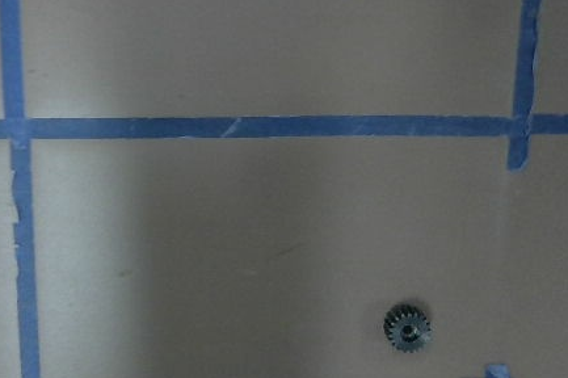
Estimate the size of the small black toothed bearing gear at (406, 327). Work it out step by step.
Real size: about 2.5 cm
Edges: (393, 307), (421, 348)
Size in the image = sqrt((421 - 393)^2 + (348 - 307)^2) = 50 px
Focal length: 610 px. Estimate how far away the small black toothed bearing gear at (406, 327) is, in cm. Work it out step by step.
Depth = focal length * real size / size in the image = 610 * 2.5 / 50 = 30.5 cm
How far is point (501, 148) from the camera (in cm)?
29.6
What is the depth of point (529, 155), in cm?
29.7
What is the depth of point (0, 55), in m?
0.290
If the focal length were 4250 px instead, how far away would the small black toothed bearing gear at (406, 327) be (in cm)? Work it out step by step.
Depth = focal length * real size / size in the image = 4250 * 2.5 / 50 = 212.5 cm
